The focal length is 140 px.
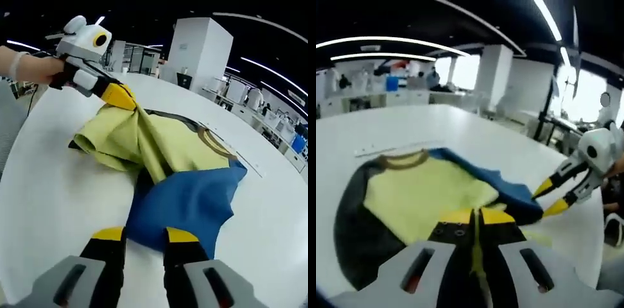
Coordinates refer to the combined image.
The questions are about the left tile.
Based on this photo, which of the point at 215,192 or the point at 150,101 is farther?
the point at 150,101

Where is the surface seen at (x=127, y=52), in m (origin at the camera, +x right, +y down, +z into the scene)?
(-1.013, -4.354, 4.543)

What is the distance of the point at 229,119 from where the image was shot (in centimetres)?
66.7

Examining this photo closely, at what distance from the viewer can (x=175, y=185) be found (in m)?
0.160

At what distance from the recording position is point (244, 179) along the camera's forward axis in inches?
10.35

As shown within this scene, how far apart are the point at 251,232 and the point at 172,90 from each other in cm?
97.3

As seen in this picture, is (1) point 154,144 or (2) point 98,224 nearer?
(2) point 98,224

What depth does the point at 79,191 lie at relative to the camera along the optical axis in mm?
155

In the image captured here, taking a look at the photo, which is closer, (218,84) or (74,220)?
(74,220)

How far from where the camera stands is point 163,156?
18.7 cm

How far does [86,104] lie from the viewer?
1.310ft

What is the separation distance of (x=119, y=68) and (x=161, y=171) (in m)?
6.114

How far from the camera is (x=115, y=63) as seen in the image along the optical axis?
4.655m

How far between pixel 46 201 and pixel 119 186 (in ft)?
0.341

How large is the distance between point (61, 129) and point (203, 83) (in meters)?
2.987

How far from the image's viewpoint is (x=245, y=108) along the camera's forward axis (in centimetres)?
188.4

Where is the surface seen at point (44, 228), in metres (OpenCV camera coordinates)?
(-0.124, 0.083, 0.100)
